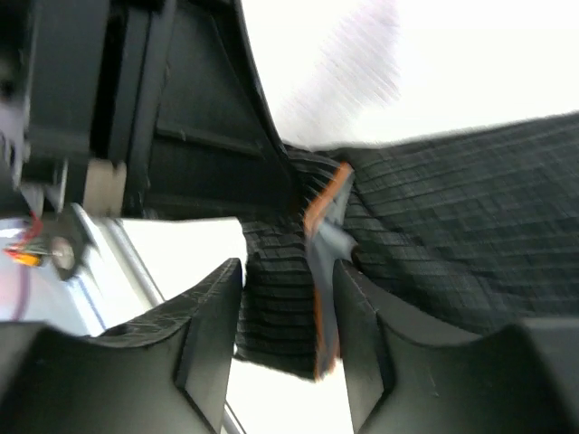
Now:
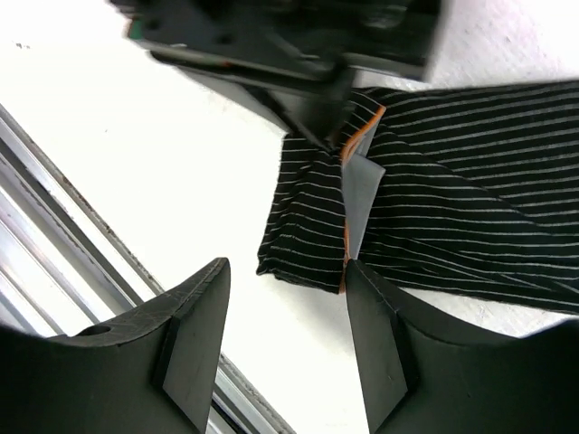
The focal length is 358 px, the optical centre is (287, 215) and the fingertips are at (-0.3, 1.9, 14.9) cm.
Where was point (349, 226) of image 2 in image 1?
[322, 307]
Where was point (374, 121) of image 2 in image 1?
[338, 185]
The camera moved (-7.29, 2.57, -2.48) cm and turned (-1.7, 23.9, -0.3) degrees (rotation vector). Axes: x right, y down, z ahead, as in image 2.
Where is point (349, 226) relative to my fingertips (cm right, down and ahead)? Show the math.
Match in image 1: (322, 307)
Lens distortion: small
Corrected for the turn = (322, 307) rotated by (1.7, -23.9, 0.3) degrees = (168, 300)
Shift in x = 168 − 349 = -181 px
Pixels from centre = 168 − 287 = -119 px
Depth = (focal length × move right − pixels from centre × move ahead) / shift = (358 × (-7.29) − (-119) × (-2.48)) / (-181) = (-2609.82 − 295.12) / (-181) = -2904.94 / (-181) = 16.0 cm
Right of the camera = (x − centre x) × depth / focal length = (349 − 287) × 16.0 / 358 = 2.8 cm
Down from the camera = (y − centre y) × depth / focal length = (226 − 215) × 16.0 / 358 = 0.5 cm
Offset = (right, down, depth) − fingertips = (2.8, 0.5, 16.0) − (-0.3, 1.9, 14.9) = (3.1, -1.4, 1.1) cm
Between the fingers? no
